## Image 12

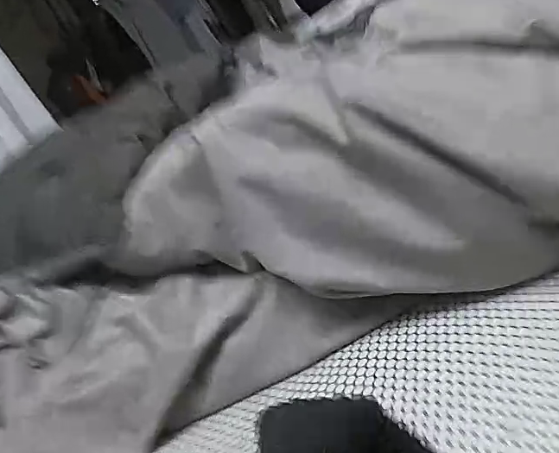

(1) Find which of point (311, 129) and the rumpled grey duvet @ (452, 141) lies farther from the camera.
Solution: point (311, 129)
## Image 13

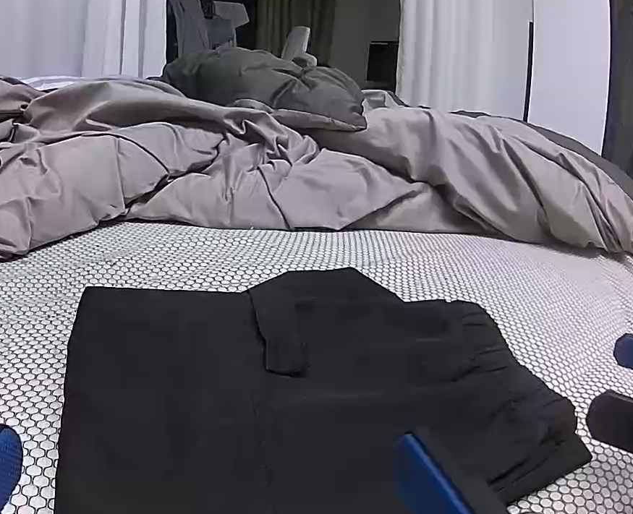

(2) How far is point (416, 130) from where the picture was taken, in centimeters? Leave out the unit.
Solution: 79.6
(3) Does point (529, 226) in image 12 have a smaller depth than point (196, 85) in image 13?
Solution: yep
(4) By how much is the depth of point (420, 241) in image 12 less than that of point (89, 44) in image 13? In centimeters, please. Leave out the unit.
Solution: 127.1
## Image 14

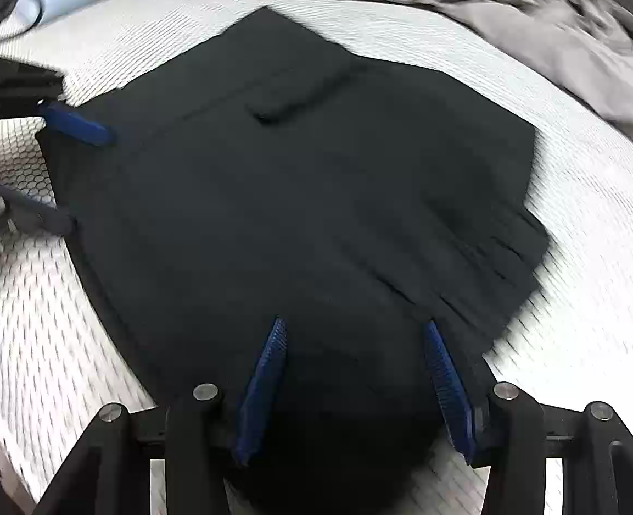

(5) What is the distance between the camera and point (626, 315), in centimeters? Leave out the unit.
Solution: 16.8
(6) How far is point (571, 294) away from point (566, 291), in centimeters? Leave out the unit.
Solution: 0.4
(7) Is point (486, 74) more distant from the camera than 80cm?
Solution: nope
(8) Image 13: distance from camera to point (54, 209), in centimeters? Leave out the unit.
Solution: 60.3
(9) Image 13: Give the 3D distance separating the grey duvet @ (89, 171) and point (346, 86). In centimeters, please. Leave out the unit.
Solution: 56.5
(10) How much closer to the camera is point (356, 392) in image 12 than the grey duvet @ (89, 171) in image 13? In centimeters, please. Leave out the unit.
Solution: 27.2
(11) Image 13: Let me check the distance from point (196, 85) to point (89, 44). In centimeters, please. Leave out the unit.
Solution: 117.9
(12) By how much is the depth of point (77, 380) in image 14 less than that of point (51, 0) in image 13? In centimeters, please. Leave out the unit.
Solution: 136.0
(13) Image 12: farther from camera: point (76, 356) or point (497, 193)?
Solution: point (76, 356)
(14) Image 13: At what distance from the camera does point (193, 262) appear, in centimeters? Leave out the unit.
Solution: 57.3
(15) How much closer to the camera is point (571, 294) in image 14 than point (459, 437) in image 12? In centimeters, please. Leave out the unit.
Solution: 12.4
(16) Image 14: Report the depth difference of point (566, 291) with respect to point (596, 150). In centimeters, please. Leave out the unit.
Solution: -10.9
